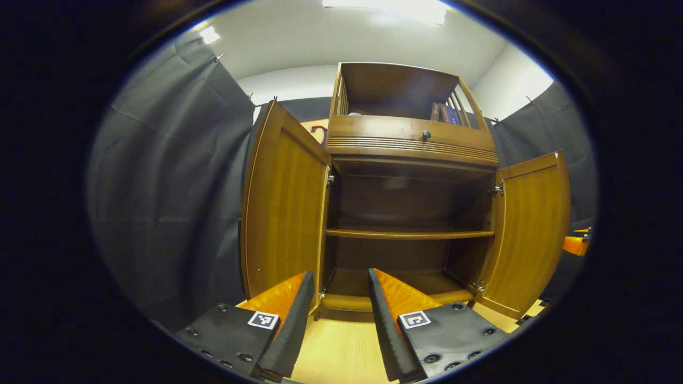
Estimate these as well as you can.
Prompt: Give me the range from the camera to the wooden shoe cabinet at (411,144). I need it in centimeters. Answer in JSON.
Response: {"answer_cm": 43.5}

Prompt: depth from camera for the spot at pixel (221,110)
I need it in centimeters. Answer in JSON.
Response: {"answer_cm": 66.3}

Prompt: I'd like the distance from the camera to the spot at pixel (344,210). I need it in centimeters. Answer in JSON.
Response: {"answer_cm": 79.6}

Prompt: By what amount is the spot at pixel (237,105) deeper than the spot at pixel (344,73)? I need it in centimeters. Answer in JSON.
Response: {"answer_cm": 16.5}

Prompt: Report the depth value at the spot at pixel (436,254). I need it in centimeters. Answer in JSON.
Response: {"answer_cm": 71.9}

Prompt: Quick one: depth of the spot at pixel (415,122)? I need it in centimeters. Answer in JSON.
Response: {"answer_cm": 44.6}

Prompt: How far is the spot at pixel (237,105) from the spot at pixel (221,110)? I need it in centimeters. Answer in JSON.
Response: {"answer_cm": 19.5}

